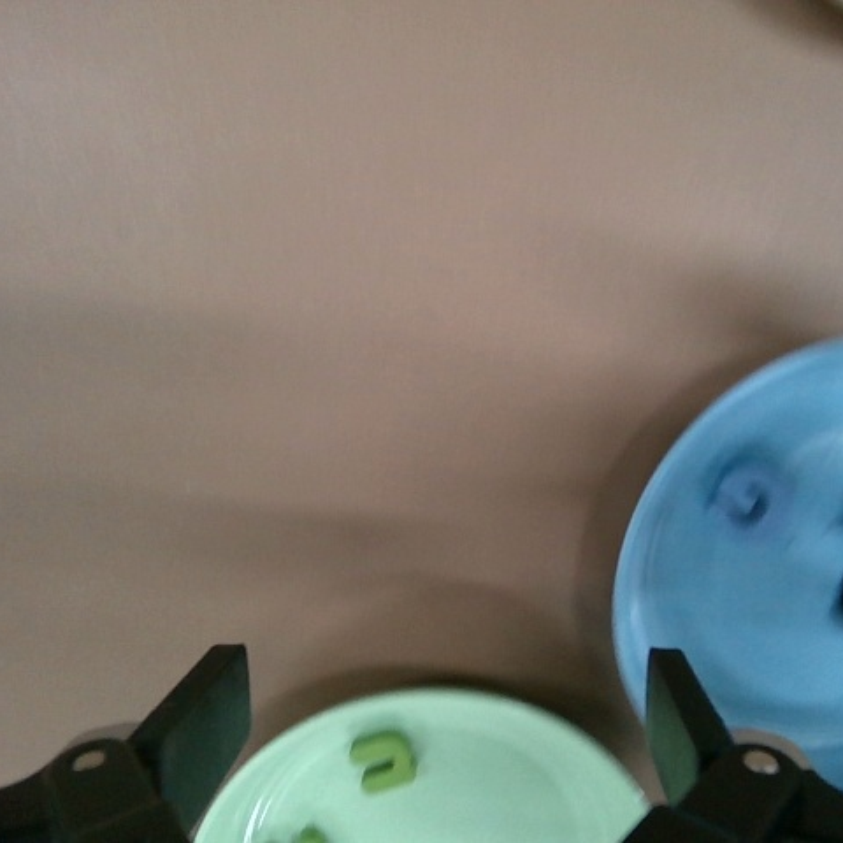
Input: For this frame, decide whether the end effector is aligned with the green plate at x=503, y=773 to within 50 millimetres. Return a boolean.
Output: False
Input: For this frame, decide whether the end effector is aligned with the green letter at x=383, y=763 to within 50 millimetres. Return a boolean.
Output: False
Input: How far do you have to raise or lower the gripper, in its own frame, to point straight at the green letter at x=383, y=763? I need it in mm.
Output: It's 90 millimetres down in the gripper's frame.
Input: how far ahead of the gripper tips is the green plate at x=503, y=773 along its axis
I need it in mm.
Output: About 121 millimetres, forward only.
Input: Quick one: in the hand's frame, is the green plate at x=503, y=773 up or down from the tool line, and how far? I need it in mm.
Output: Move 98 millimetres down.
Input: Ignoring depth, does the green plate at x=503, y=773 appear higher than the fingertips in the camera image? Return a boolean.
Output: False.
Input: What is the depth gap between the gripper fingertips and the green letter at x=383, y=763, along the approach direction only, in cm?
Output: It's 11.6 centimetres.
